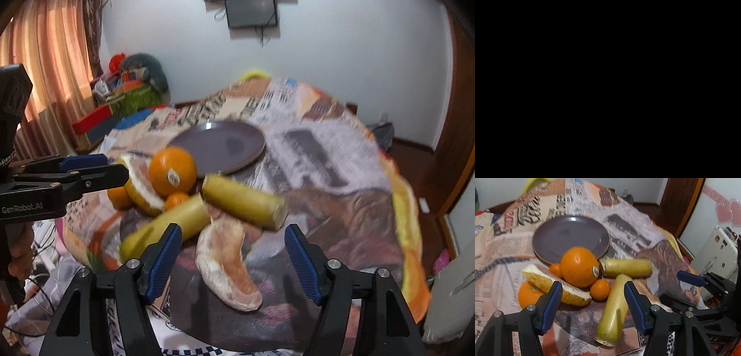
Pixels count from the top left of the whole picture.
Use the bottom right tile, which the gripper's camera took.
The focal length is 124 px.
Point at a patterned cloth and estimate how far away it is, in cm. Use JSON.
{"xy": [633, 235], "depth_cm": 35.9}
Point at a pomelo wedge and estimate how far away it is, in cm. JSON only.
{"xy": [573, 295], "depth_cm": 16.3}
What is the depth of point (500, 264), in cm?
21.4
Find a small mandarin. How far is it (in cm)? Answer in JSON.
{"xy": [556, 270], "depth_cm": 21.1}
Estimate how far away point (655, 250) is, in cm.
34.4
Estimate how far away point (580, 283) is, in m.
0.186
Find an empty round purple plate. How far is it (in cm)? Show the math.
Pixel: (571, 237)
Endpoints: (531, 243), (608, 233)
Size in pixels = sqrt((608 - 531)^2 + (243 - 233)^2) = 78 px
Real size: about 19.5 cm
Depth = focal length * real size / size in pixels = 124 * 19.5 / 78 = 31.0 cm
